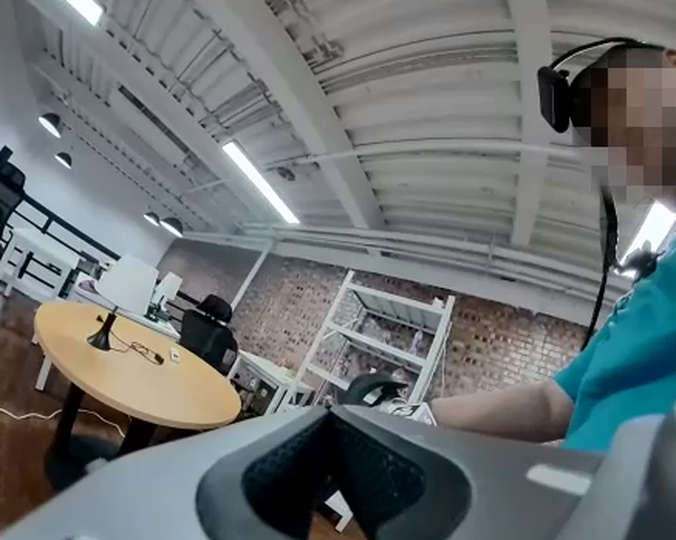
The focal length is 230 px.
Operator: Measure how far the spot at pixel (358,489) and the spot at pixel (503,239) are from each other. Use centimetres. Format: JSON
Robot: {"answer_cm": 346}
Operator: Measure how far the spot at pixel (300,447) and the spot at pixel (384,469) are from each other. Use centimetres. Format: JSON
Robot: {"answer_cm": 3}
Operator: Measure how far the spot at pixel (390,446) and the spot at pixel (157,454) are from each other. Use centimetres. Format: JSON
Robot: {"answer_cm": 8}
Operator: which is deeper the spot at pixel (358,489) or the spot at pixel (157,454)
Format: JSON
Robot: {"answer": "spot at pixel (358,489)"}
